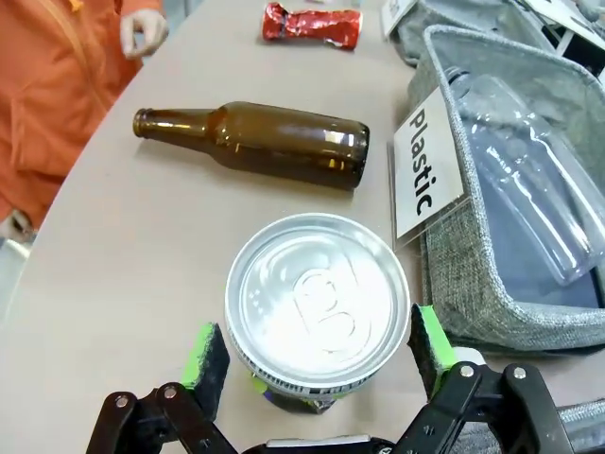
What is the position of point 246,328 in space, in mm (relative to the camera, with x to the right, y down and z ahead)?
(-16, 26, 91)

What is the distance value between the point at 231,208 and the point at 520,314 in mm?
207

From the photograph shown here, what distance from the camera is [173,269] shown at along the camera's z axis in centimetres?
22.7

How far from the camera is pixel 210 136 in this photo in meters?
0.24

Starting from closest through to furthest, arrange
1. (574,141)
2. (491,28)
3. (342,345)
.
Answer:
(342,345) < (574,141) < (491,28)

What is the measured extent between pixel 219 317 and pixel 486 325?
6.36 inches

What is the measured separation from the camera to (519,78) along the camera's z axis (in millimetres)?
304

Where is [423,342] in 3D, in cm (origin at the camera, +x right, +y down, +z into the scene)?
(4.6, 4.2, 12.1)

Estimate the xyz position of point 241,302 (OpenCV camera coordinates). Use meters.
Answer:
(-0.017, 0.020, 0.094)

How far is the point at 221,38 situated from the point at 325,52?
0.14m

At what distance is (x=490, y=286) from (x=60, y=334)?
0.27 m

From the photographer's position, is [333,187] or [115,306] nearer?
[115,306]

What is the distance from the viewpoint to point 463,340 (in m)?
0.21

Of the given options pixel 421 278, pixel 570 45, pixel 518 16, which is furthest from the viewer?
pixel 570 45

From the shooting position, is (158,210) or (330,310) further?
(158,210)

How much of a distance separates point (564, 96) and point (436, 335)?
1.225 ft

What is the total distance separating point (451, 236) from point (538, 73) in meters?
0.27

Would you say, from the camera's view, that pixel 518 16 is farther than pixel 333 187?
Yes

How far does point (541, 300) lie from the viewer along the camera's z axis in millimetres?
231

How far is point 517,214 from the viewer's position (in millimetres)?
275

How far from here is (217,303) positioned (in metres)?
0.22

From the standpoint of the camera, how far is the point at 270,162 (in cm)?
24.9

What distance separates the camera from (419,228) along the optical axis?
0.24 meters
